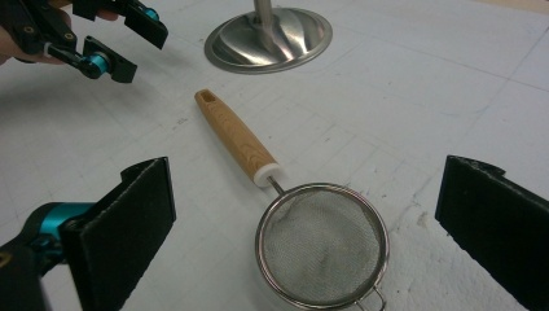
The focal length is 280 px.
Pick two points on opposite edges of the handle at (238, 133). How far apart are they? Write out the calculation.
Actual size ≈ 2.0 cm
Endpoints: (225, 145), (246, 127)
Size in pixels = √((246 - 225)² + (145 - 127)²) = 28 px
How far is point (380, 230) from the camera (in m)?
0.157
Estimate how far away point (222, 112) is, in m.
0.222
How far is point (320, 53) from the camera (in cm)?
29.3
